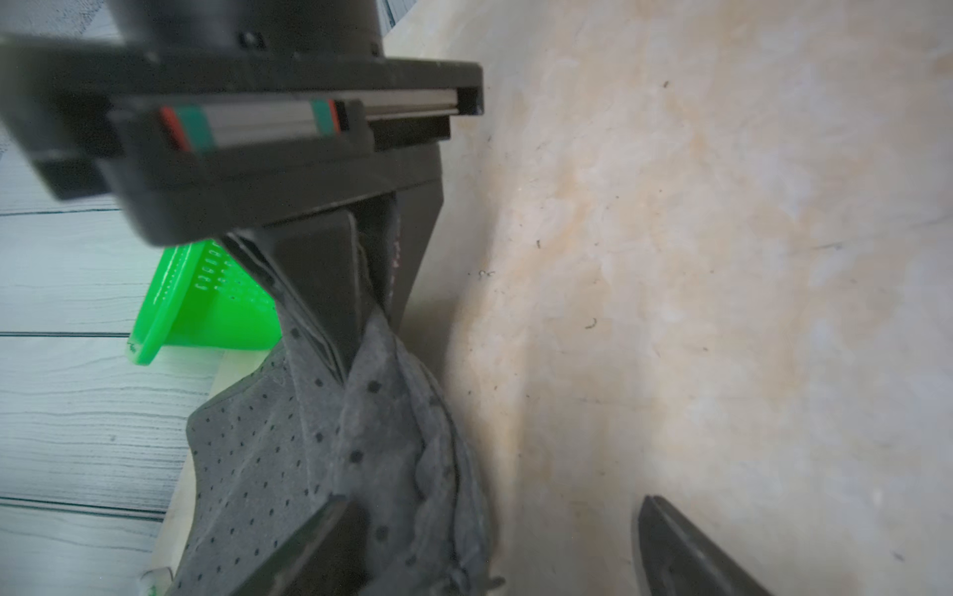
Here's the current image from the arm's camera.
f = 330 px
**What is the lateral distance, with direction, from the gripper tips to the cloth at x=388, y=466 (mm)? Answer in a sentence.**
In the left-right direction, the cloth at x=388, y=466 is displaced from the claw by 27 millimetres left.

